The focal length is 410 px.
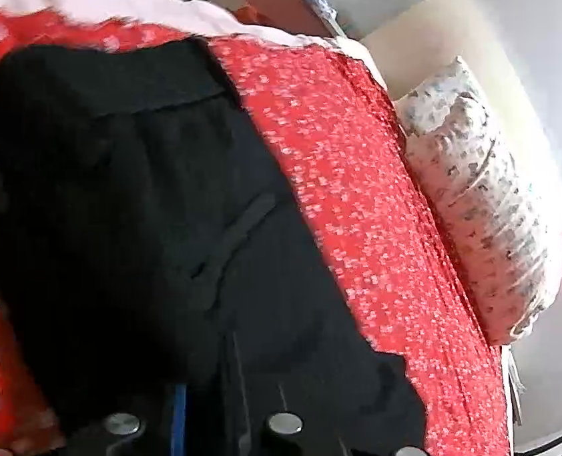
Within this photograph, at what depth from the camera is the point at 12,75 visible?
0.349 ft

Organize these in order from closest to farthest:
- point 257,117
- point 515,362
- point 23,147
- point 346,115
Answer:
point 23,147
point 257,117
point 346,115
point 515,362

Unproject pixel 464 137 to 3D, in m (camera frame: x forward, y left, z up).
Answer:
(1.062, -0.527, 0.253)

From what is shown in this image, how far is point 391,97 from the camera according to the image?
1.581 m

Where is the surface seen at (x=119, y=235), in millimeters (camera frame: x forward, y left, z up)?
(110, 46, -2)

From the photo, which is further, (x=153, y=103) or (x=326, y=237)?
(x=326, y=237)

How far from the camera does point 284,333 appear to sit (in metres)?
0.193

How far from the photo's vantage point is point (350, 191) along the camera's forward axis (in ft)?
1.731

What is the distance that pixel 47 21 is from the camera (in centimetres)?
15.3

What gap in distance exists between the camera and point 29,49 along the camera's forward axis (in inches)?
4.36

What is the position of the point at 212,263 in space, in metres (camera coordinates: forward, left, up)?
(0.162, 0.027, -0.014)

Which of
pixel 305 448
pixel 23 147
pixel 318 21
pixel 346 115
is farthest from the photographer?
pixel 318 21

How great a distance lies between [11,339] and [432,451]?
1.607 feet

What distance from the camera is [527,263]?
1.058 meters

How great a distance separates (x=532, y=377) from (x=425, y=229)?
1661 millimetres

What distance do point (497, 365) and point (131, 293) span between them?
1518 millimetres

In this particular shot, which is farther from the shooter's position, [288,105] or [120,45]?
[288,105]

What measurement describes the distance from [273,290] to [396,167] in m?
0.843

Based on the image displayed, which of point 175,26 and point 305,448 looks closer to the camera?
point 305,448

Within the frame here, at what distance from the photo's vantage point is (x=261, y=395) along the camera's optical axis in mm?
87

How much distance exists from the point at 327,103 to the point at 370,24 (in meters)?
1.227

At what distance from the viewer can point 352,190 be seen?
540mm

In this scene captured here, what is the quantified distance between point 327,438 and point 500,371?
1.552 m
